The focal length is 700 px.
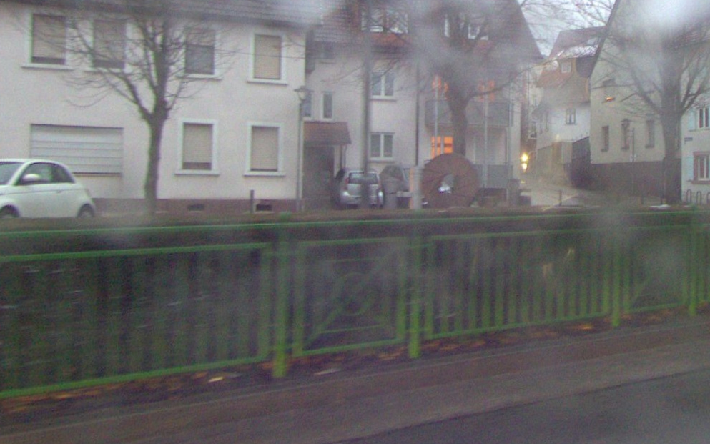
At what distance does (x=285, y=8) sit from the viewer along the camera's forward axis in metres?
23.3

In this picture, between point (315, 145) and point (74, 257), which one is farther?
point (315, 145)

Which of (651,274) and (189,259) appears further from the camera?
(651,274)

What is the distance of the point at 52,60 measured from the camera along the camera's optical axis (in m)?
21.7

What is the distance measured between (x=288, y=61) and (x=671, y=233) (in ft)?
61.5

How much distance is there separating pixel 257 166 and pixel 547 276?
1847cm

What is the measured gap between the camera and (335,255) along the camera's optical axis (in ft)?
16.1

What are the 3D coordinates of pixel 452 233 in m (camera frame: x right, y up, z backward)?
(0.74, -0.08, -5.27)

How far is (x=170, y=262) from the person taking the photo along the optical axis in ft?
14.7

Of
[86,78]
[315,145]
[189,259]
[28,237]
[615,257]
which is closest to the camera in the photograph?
[28,237]

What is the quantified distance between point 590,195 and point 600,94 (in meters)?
39.3

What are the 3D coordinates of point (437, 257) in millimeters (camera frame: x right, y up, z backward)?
(634, -256, -5307)

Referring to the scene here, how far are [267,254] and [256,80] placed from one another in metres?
19.4

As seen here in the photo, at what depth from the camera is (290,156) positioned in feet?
78.2

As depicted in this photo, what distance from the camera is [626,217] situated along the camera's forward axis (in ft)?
20.1

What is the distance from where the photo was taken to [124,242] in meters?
4.34

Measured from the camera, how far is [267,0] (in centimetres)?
2332

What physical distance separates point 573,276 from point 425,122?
26664 mm

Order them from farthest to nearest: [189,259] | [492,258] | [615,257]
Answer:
[615,257] → [492,258] → [189,259]

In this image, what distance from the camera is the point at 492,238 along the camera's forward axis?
18.0 feet

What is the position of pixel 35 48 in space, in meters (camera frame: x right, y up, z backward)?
(-9.32, 4.96, -21.71)

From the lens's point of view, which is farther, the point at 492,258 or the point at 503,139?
the point at 503,139

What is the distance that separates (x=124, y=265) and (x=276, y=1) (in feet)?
67.0
